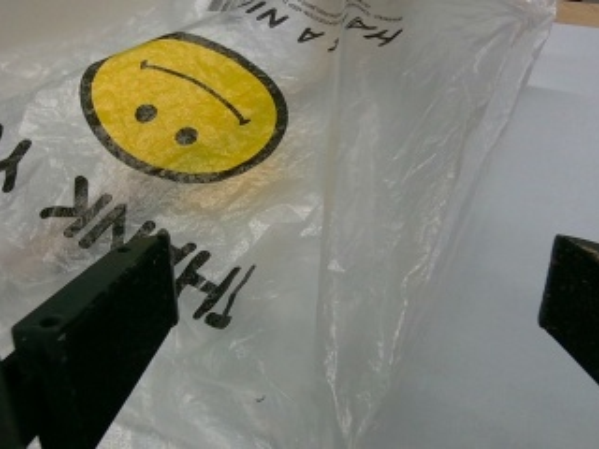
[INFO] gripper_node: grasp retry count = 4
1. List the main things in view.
printed plastic bag, pale surface, two black gripper fingers
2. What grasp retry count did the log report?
The log reported a grasp retry count of 4.
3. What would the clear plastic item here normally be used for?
It's normally used for carrying shopping or takeout.
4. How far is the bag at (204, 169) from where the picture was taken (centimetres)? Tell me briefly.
20.7 cm or so.
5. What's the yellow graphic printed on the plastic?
It's a smiley face with a black outline, upside down from this view.
